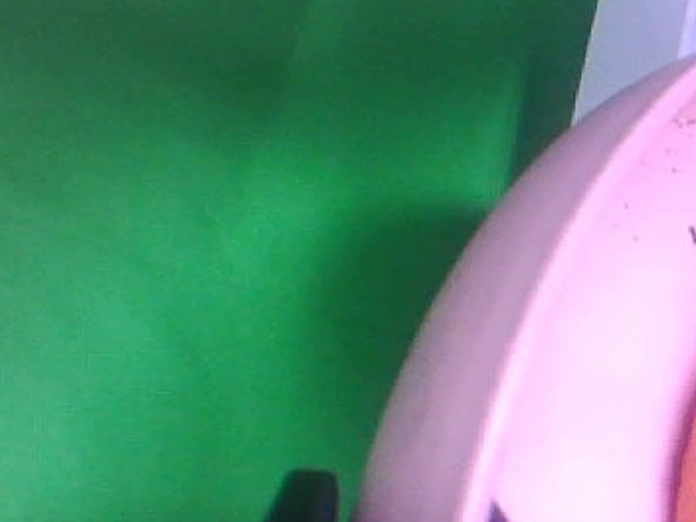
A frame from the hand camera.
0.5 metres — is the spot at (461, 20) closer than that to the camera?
Yes.

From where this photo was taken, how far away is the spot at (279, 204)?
21.3 centimetres.

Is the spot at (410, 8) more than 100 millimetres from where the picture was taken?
Yes.

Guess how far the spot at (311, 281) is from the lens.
21.7 centimetres.

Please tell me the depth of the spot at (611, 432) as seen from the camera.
15.8 centimetres.

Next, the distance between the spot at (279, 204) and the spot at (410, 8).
6.2 centimetres.

